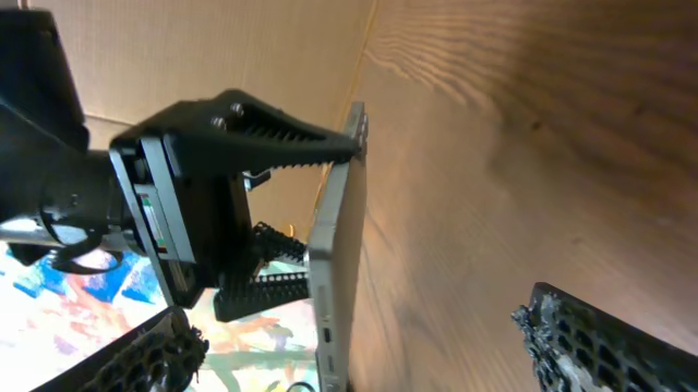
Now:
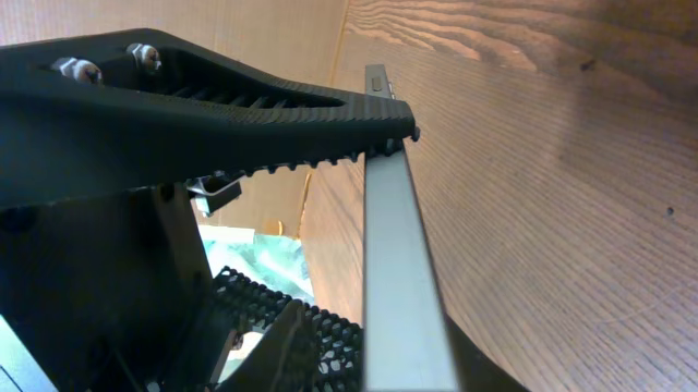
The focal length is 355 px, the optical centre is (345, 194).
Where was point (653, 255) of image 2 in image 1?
[562, 274]
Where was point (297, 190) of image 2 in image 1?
[309, 202]
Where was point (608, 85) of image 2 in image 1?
[547, 143]
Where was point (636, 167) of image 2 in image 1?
[558, 208]
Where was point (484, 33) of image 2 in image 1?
[471, 84]
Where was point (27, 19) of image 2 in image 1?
[87, 32]
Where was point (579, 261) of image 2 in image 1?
[518, 276]
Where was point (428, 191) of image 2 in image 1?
[418, 210]
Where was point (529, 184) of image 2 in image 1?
[491, 213]
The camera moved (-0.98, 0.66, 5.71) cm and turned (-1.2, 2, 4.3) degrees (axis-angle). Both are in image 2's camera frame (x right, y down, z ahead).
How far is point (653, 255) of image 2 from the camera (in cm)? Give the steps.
Match in image 1: (562, 274)
Lens distortion: small
Without the rotation = (562, 274) rotated by (1.2, -2, -4.3) degrees = (549, 249)
Shift in x = 549 - 653 = -104 px
Pixels from centre = 549 - 345 = 204 px
Depth = (focal length × move right - pixels from centre × move ahead) / shift = (355 × (-0.98) - 204 × 5.71) / (-104) = (-347.9 - 1164.84) / (-104) = -1512.74 / (-104) = 14.5 cm
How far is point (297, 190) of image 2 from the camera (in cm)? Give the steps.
Match in image 1: (309, 202)
Lens distortion: small
Without the rotation = (309, 202) rotated by (1.2, -2, -4.3) degrees = (297, 198)
Shift in y = 198 - 190 = 8 px, too small to triangulate
Estimated depth ≈ 80.4 cm
